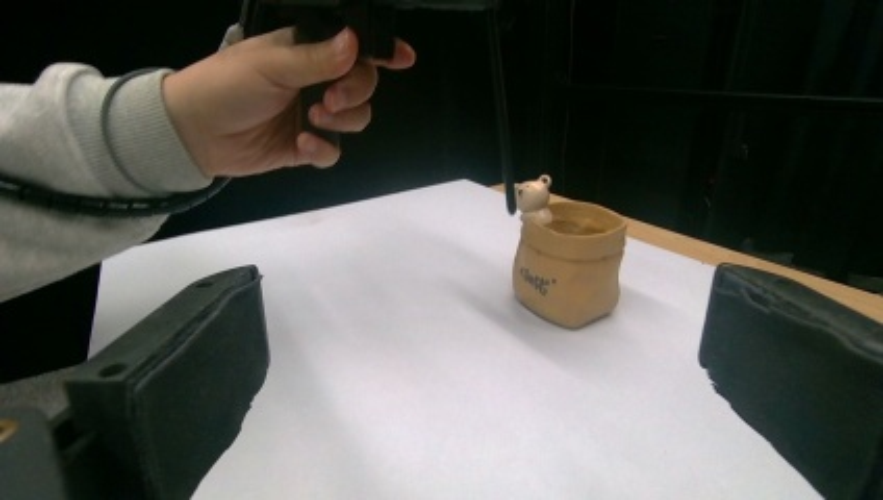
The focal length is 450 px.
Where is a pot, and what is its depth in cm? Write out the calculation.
Location: (567, 263)
Endpoints: (517, 250), (624, 253)
Apparent size = √((624 − 517)² + (253 − 250)²) = 107 px
Actual size ≈ 7.7 cm
Distance = focal length × actual size ÷ apparent size = 450 × 7.7 ÷ 107 = 32.4 cm
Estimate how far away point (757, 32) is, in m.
1.47
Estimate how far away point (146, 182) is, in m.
0.29
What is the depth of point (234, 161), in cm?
29.6
